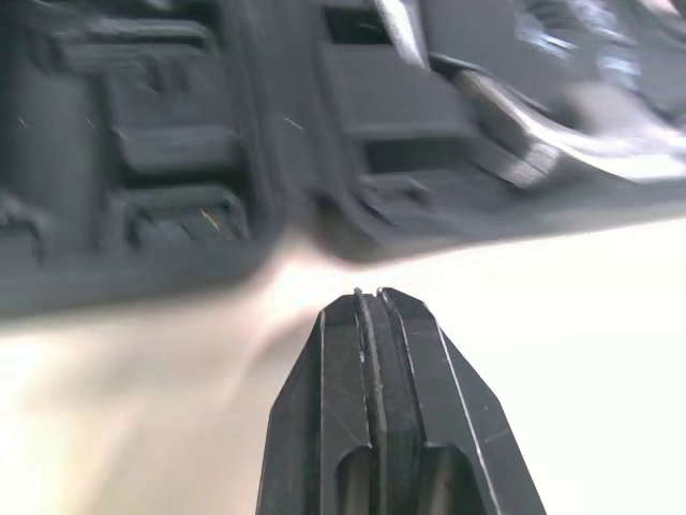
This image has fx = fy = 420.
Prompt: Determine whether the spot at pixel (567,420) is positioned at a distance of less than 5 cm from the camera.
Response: no

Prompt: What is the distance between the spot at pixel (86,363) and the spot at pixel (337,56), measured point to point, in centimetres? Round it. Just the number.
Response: 11

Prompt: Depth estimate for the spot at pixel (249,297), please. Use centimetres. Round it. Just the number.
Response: 11

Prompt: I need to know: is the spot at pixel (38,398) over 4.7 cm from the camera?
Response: yes

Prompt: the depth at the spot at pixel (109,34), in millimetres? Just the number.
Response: 121

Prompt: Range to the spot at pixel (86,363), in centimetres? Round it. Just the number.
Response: 10

